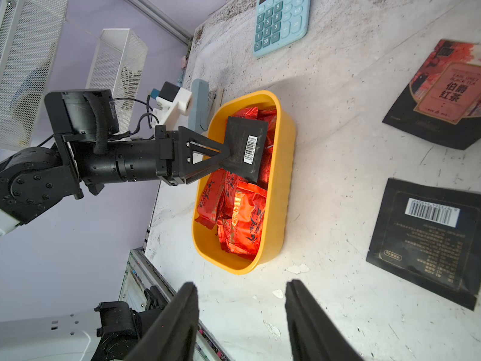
How far sideways must you move the gripper to be aligned with the reddish-brown sachet located at (246, 217), in millimeters?
Answer: Right 8 mm.
How long is a straight line from the fingertips to the barcode label located at (439, 213), in millimeters?
Answer: About 207 mm.
how far ahead along the gripper direction is the reddish-brown sachet located at (246, 217)
Give it in millimeters.
Answer: About 171 mm.
